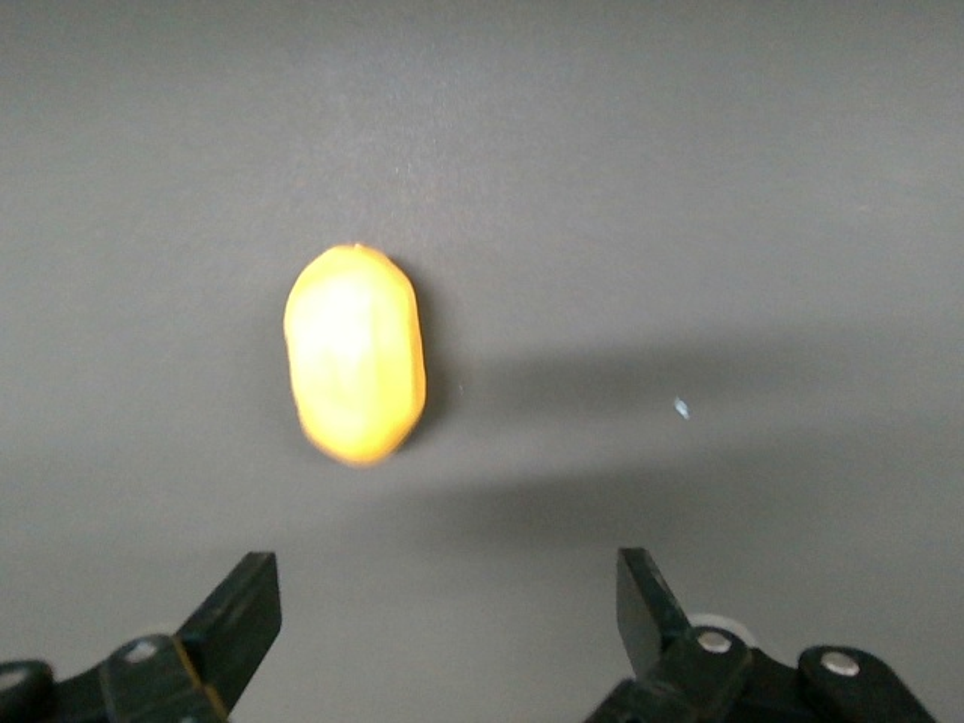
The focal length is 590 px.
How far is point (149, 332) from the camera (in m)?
0.283
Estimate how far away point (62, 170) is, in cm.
27.3
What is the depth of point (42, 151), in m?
0.272
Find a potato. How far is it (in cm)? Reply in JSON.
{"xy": [353, 338], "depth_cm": 23.3}
